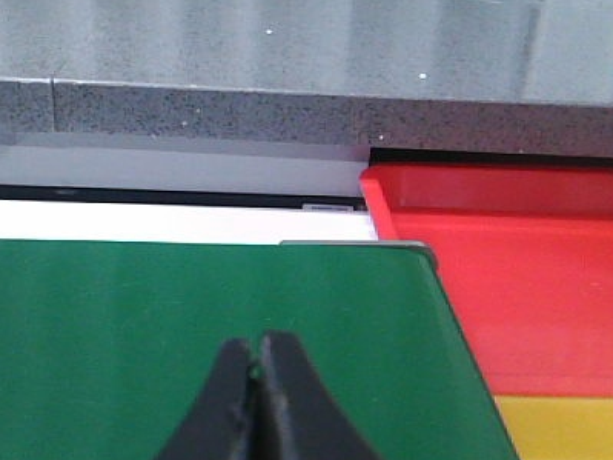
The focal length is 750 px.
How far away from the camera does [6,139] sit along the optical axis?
0.53 metres

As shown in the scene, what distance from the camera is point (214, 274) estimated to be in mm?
353

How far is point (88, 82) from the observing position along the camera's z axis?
1.646 feet

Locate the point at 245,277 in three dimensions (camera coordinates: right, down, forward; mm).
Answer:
(-29, 22, 353)

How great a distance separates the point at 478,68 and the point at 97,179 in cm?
30.1

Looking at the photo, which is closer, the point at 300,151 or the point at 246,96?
the point at 246,96

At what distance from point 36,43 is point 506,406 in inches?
16.82

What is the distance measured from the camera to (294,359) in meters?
0.10

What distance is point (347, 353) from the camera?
0.31m

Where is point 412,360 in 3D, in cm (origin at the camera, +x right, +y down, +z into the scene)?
(4.2, 5.2, 31.0)

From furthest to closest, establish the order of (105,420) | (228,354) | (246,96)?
(246,96) > (105,420) > (228,354)

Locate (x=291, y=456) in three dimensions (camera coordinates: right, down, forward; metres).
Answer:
(-0.002, 0.024, 0.082)

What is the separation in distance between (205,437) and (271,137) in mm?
452

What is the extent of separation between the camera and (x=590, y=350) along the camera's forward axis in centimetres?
43.8

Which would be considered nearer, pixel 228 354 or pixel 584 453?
pixel 228 354

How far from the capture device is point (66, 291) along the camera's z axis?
0.33m

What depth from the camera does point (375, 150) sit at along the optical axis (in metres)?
0.55

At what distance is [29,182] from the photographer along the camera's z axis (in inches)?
21.81

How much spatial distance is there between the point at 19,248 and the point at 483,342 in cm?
25.5

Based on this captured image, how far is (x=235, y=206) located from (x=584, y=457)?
29.8 centimetres

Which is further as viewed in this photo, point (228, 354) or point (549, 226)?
point (549, 226)

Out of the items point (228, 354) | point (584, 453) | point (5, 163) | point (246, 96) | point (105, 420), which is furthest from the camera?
point (5, 163)

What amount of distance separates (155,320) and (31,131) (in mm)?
256
